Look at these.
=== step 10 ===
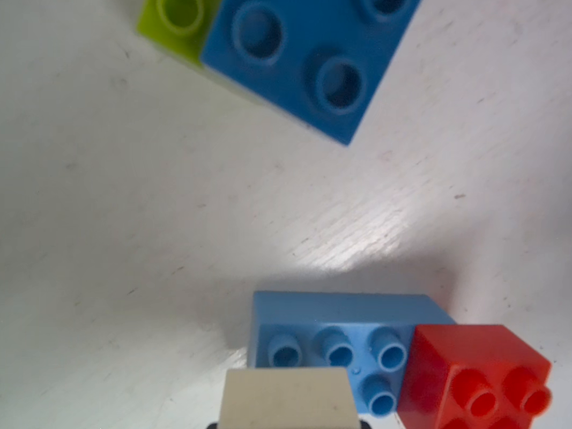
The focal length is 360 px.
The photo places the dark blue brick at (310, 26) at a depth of 6 centimeters.
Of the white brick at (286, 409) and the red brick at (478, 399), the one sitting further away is the red brick.
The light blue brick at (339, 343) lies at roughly 10 centimeters from the camera.
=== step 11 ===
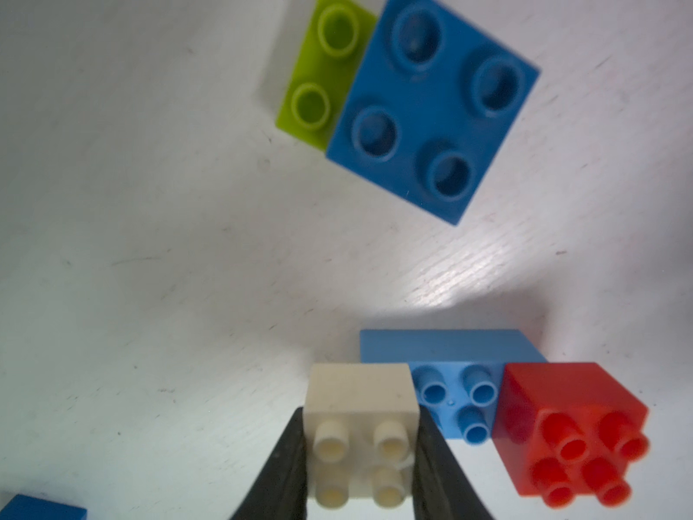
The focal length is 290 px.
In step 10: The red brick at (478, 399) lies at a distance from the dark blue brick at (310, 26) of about 10 centimeters.
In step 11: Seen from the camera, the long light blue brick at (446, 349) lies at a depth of 10 centimeters.
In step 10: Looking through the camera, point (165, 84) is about 10 centimeters away.
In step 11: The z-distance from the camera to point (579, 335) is 10 centimeters.
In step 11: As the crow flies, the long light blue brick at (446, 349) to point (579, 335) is 5 centimeters.
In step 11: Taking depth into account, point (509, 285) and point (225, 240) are 10 centimeters apart.
